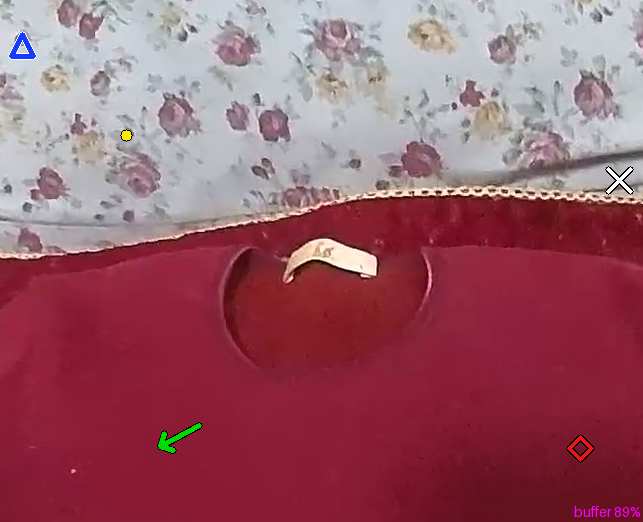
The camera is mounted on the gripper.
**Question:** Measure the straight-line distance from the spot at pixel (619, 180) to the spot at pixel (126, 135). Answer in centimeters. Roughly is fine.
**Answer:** 32 cm.

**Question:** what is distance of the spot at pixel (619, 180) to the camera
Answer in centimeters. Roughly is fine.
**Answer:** 35 cm.

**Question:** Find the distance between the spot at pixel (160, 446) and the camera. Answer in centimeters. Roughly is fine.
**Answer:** 21 cm.

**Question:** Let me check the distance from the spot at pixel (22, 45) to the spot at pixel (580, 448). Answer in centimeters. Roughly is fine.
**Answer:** 46 cm.

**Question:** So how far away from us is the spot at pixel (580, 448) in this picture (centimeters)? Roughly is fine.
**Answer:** 18 cm.

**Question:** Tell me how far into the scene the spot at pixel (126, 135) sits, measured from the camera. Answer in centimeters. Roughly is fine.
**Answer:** 40 cm.

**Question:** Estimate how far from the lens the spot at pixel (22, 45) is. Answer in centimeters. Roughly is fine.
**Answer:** 41 cm.

